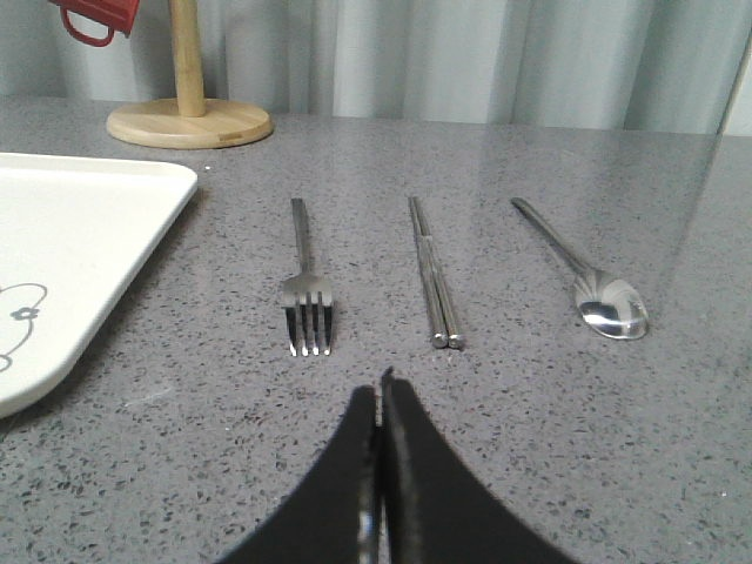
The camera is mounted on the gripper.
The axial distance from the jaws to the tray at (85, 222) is 24.2 centimetres.
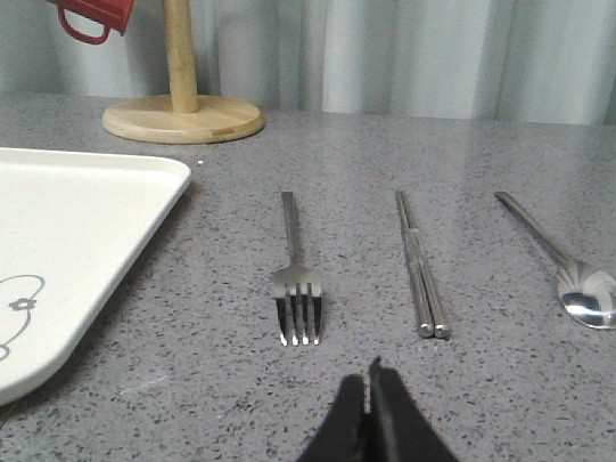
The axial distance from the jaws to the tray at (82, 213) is 24.5 centimetres.
